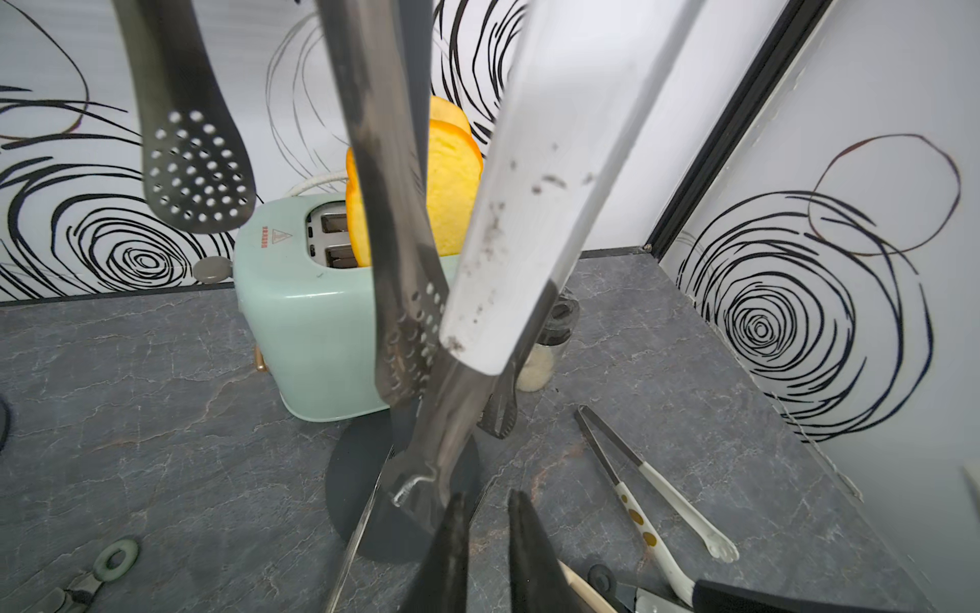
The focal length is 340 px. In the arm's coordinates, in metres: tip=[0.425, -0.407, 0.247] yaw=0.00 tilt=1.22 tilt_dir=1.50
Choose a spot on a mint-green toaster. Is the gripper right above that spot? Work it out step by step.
Mint-green toaster: at (304, 299)
Spot straight below the gripper: (426, 595)
Error right in the picture ≈ -0.108 m
Error up in the picture ≈ 0.134 m
Picture right, in the arm's axes = (cos(yaw), sin(yaw)) = (cos(0.00), sin(0.00)) = (1.000, 0.000)
Picture up, in the arm's axes = (-sin(yaw), cos(yaw)) = (0.000, 1.000)
Move = error right * picture right + error up * picture up = -0.108 * (1.000, 0.000) + 0.134 * (0.000, 1.000) = (-0.108, 0.134) m
New position = tip + move = (0.425, -0.407) + (-0.108, 0.134) = (0.317, -0.273) m
Distance to move = sqrt((-0.108)^2 + 0.134^2) = 0.172 m
Lined up (within 0.02 m)? 0.172 >= 0.02, so no
